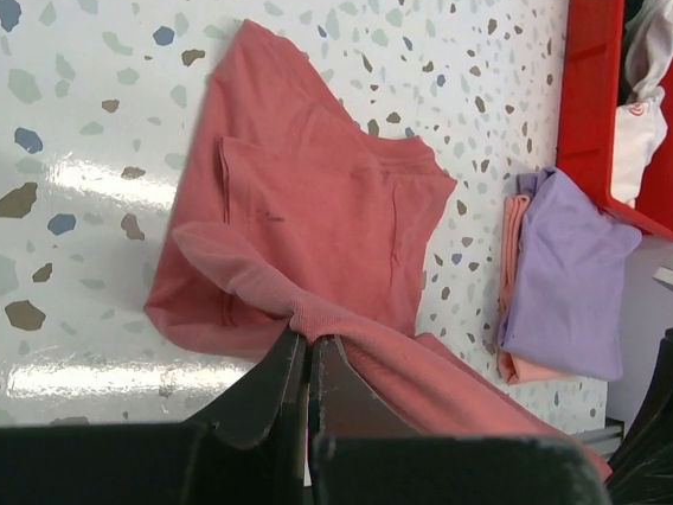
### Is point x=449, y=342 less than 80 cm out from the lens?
yes

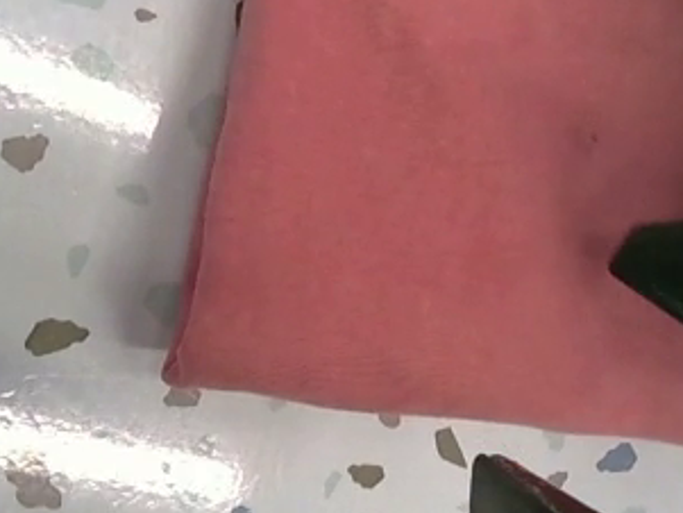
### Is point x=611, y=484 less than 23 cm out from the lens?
no

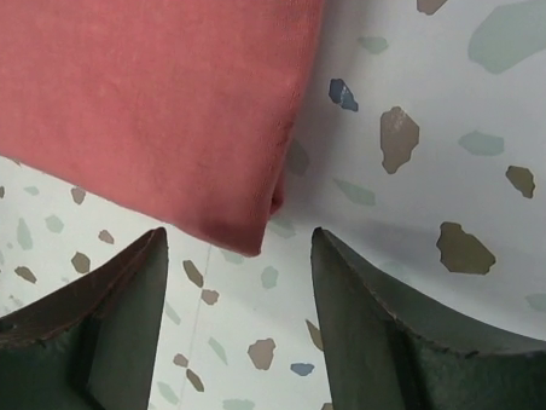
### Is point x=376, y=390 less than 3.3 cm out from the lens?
no

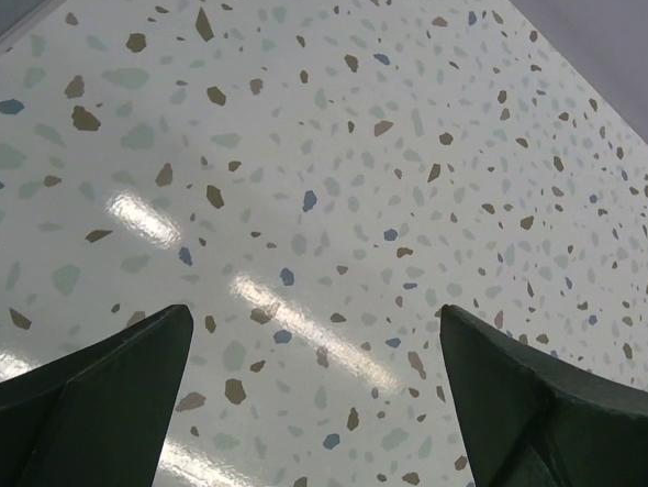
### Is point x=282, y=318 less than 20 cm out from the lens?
no

